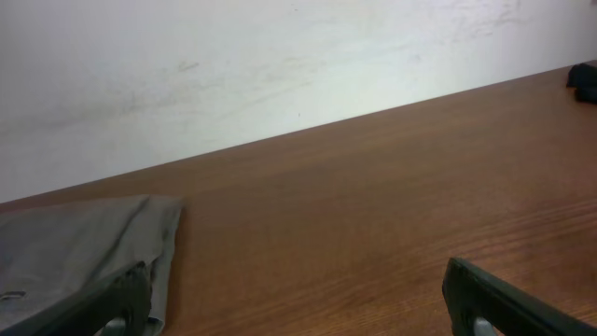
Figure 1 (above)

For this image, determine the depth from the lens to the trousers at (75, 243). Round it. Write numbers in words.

Fourteen inches.

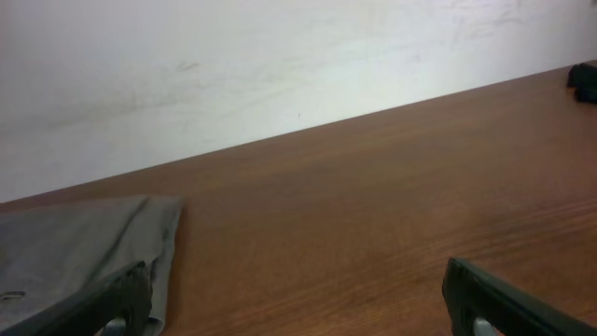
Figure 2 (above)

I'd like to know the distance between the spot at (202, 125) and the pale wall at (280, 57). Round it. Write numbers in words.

Eight inches.

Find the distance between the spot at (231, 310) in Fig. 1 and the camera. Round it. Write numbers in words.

Eleven inches.

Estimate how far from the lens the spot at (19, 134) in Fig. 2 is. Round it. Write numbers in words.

Twenty-one inches.

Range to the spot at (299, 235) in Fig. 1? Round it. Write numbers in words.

Fourteen inches.

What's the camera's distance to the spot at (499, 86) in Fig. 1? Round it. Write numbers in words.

Twenty-seven inches.

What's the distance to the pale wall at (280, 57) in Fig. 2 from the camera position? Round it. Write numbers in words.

Twenty-three inches.

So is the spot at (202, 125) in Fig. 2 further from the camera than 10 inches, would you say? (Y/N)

Y.

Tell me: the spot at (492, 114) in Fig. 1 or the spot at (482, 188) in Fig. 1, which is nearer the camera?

The spot at (482, 188) in Fig. 1.

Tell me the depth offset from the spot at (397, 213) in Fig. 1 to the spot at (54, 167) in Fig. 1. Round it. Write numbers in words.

Eight inches.

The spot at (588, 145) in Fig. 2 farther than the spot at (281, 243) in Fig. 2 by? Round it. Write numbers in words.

Three inches.

